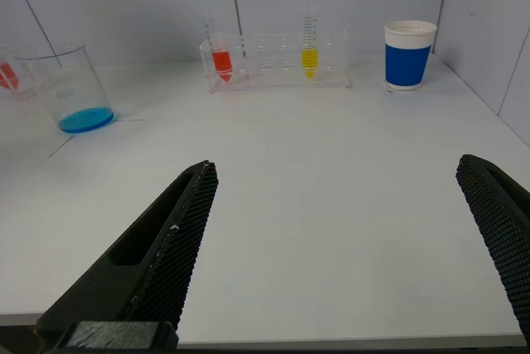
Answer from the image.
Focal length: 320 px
Quick question, how long is the blue-and-white paper cup?
a: 0.062 m
b: 0.107 m
b
Ignore everything else; how wide is the blue-and-white paper cup?
a: 0.062 m
b: 0.201 m
c: 0.092 m
d: 0.136 m
a
Work out how far the blue-and-white paper cup is from the camera's viewpoint.
a: 0.255 m
b: 0.454 m
b
